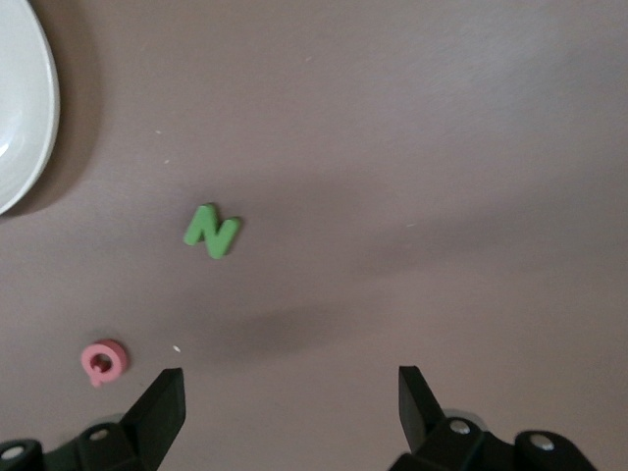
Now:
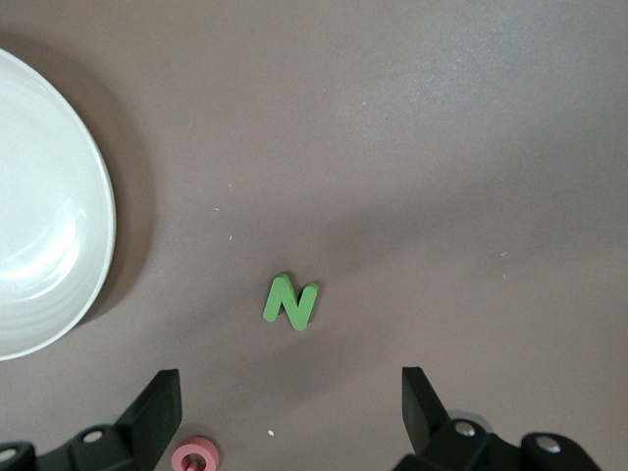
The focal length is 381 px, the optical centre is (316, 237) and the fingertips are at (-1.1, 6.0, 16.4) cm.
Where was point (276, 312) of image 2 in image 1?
[196, 237]
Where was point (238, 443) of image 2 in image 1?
[146, 352]
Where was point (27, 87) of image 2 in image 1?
out of view
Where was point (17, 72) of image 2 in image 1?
out of view
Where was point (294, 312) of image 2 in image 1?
[212, 240]
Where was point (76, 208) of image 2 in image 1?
[24, 103]
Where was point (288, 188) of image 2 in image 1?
[228, 126]
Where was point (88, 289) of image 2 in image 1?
[21, 182]
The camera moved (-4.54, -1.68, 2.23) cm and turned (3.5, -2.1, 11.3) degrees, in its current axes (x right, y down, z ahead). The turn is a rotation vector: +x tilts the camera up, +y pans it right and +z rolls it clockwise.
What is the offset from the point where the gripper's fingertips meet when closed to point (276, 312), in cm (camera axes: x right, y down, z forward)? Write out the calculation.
Match in image 1: (196, 237)
Lens distortion: small
Corrected for the turn = (196, 237) rotated by (-3.5, 2.1, -11.3) degrees = (215, 282)
Shift in x = 215 - 276 = -61 px
Pixels from centre = 215 - 316 = -101 px
Depth = (focal length * move right - pixels from centre * move ahead) / shift = (381 * (-4.54) - (-101) * 2.23) / (-61) = (-1729.74 - (-225.23)) / (-61) = -1504.51 / (-61) = 24.7 cm
Right of the camera = (x - centre x) * depth / focal length = (276 - 316) * 24.7 / 381 = -2.6 cm
Down from the camera = (y - centre y) * depth / focal length = (312 - 237) * 24.7 / 381 = 4.9 cm
Offset = (right, down, depth) - fingertips = (-2.6, 4.9, 24.7) - (-1.1, 6.0, 16.4) = (-1.5, -1.1, 8.3) cm
Between the fingers? no
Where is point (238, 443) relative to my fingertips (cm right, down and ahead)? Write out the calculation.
Match in image 1: (146, 352)
Lens distortion: small
Corrected for the turn = (146, 352) rotated by (-3.5, 2.1, -11.3) degrees = (187, 406)
Shift in x = 187 - 238 = -51 px
Pixels from centre = 187 - 316 = -129 px
Depth = (focal length * move right - pixels from centre * move ahead) / shift = (381 * (-4.54) - (-129) * 2.23) / (-51) = (-1729.74 - (-287.67)) / (-51) = -1442.07 / (-51) = 28.3 cm
Right of the camera ≈ -5.8 cm
Down from the camera ≈ 15.5 cm
Offset = (right, down, depth) - fingertips = (-5.8, 15.5, 28.3) - (-1.1, 6.0, 16.4) = (-4.7, 9.5, 11.9) cm
Between the fingers? no
